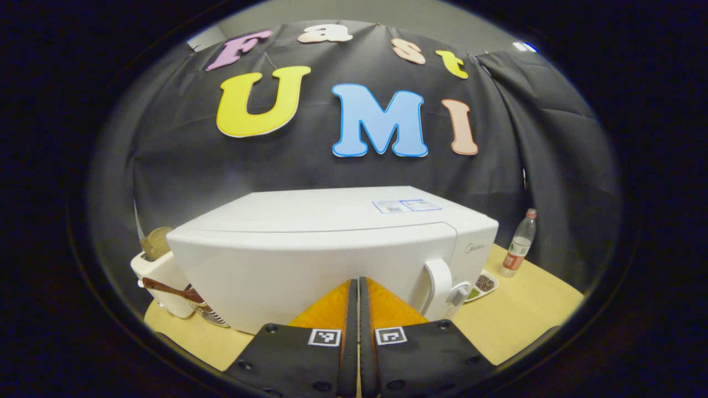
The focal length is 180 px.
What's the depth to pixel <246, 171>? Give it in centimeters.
Roughly 48.8 cm from the viewpoint.
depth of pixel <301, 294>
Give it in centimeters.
That's 15.2 cm.
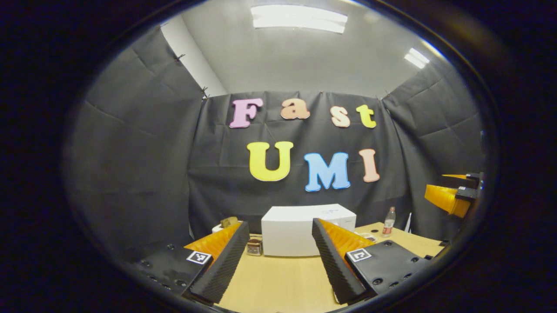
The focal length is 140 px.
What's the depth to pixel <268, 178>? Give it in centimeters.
Roughly 101.0 cm from the viewpoint.
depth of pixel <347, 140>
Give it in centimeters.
That's 111.3 cm.
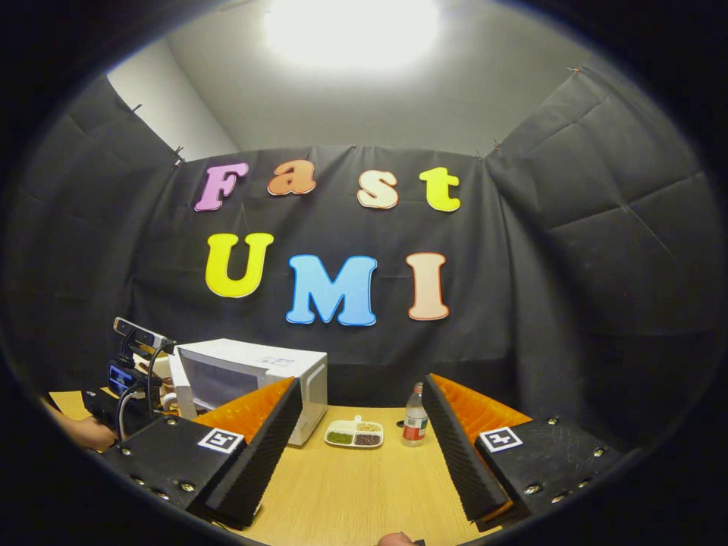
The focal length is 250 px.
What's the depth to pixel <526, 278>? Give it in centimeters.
Roughly 76.2 cm from the viewpoint.
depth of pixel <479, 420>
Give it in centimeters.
That's 8.5 cm.
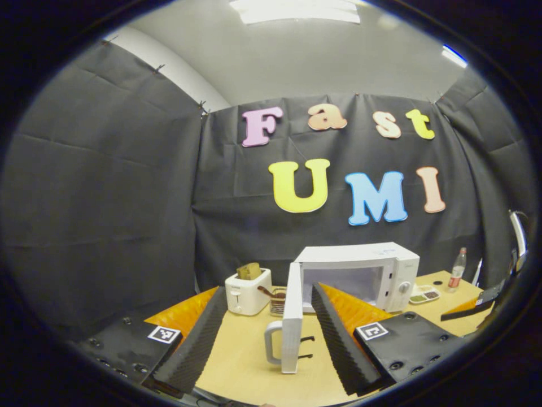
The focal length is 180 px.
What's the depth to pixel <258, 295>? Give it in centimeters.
Roughly 62.5 cm from the viewpoint.
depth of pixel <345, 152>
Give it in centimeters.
That's 99.4 cm.
